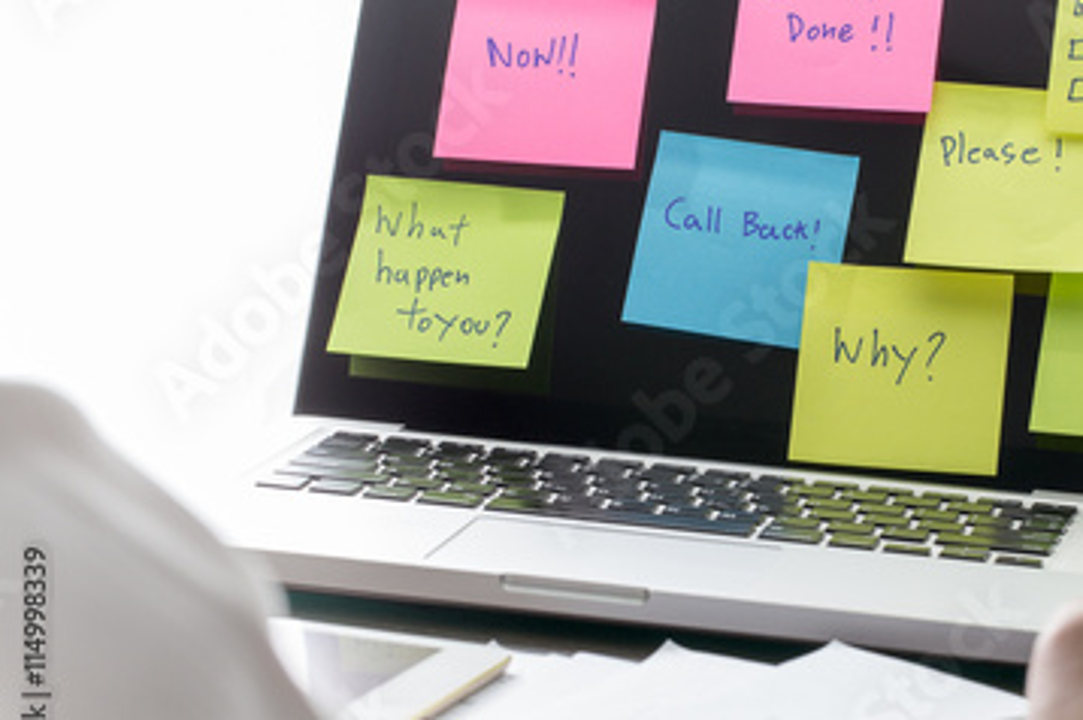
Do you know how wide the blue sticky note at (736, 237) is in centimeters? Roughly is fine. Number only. 9
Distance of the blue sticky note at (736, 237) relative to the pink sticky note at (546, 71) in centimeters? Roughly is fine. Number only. 10
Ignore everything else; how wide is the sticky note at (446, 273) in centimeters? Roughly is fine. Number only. 7
